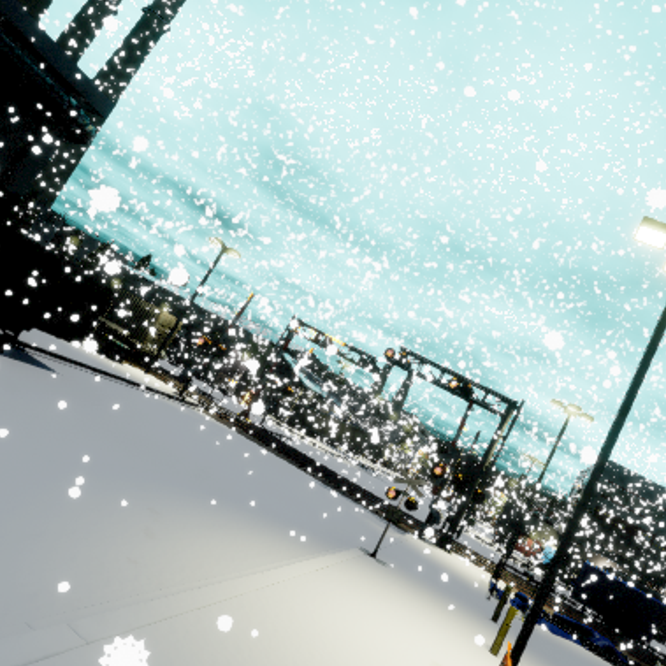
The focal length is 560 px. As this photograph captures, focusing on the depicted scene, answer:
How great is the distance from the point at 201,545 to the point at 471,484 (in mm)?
21401

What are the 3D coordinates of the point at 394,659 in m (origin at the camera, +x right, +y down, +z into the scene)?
(1.10, 5.59, 9.61)

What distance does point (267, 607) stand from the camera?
9.04 metres

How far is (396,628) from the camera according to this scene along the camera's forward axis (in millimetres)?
11408

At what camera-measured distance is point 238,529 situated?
1370cm

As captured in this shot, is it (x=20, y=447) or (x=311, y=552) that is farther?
(x=311, y=552)

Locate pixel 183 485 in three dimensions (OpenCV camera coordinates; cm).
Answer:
(-380, 398, 1516)

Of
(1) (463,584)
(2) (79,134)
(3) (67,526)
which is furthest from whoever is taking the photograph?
(2) (79,134)

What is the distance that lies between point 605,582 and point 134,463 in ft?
77.0

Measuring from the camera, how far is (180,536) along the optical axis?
36.5ft

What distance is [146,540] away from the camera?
1006 centimetres

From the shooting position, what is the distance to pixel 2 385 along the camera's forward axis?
15.7 m

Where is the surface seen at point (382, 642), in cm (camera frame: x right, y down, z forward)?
(94, 558, 1015)

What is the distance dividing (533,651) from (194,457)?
12.5 meters

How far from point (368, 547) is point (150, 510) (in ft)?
29.1

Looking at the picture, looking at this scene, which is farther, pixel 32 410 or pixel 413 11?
pixel 32 410

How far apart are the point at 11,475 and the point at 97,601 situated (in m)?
3.68

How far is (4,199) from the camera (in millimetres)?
24837

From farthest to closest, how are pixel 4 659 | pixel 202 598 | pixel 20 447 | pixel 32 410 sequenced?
pixel 32 410 → pixel 20 447 → pixel 202 598 → pixel 4 659

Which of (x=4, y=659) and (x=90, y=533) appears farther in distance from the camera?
(x=90, y=533)

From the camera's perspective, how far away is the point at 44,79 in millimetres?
22787

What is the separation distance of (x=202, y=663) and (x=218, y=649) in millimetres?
509

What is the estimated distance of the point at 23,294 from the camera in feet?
63.7
